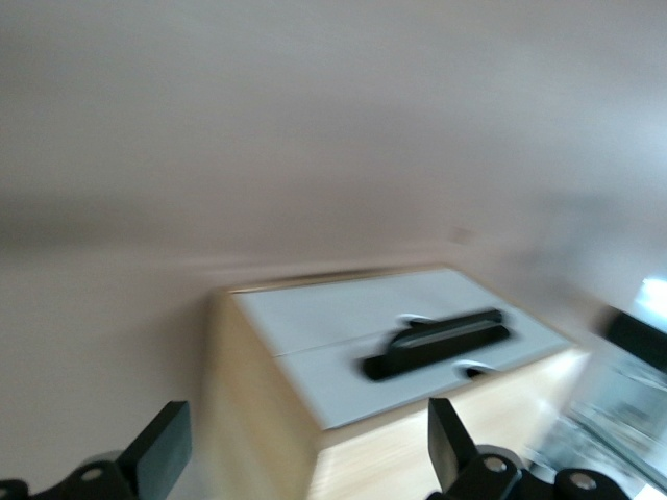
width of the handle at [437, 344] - 3.6 cm
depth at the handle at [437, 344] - 35.5 cm
